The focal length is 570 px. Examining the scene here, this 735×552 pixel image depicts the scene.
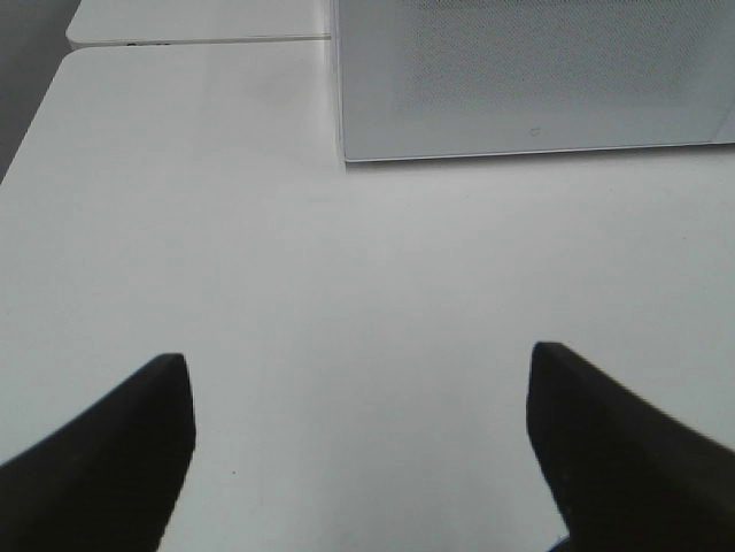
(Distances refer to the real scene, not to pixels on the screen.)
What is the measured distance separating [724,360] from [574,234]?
0.142m

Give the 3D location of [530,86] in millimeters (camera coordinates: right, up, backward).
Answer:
(139, 138, -481)

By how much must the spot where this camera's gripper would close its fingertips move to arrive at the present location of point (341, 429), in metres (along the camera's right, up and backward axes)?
(-0.015, -0.085, -0.251)

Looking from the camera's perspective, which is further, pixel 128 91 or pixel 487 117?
pixel 128 91

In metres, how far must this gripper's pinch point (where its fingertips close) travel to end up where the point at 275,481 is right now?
0.261

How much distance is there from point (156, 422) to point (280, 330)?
324 mm

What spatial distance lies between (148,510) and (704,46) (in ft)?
1.713

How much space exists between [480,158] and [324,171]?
0.151m

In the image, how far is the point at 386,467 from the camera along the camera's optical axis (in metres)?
0.355

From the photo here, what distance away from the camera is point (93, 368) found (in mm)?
404

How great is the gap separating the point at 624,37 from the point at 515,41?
8.7cm

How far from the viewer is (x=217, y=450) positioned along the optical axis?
36.5 cm

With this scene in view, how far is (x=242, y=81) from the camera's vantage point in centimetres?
63.9

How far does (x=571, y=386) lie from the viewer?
100mm

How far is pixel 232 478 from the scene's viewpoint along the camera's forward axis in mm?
353

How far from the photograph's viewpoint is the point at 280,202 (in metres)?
0.511

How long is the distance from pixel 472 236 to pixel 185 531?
0.302 metres

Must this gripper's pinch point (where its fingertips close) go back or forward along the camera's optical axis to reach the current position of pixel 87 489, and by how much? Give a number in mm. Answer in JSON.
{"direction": "back", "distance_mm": 43}

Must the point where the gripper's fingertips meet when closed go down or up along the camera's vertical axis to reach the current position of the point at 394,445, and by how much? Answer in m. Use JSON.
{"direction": "down", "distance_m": 0.093}

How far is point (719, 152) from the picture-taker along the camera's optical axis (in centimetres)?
54.6

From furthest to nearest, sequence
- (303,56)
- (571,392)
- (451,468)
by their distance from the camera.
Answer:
(303,56) → (451,468) → (571,392)

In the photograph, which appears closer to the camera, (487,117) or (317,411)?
(317,411)

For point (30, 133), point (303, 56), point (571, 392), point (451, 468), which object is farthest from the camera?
point (303, 56)

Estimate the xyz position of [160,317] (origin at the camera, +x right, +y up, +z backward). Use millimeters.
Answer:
(-155, -51, -431)

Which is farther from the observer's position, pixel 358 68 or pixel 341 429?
pixel 358 68

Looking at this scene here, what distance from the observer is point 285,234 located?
19.14 inches

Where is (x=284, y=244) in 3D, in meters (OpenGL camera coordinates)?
(-0.069, 0.006, -0.479)
